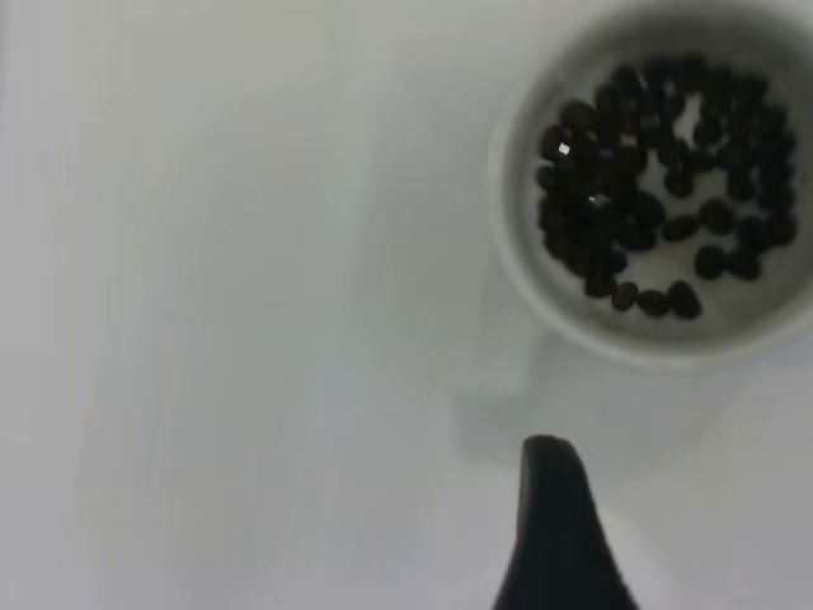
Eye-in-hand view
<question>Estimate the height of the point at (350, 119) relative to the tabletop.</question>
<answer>about 0.0 inches</answer>
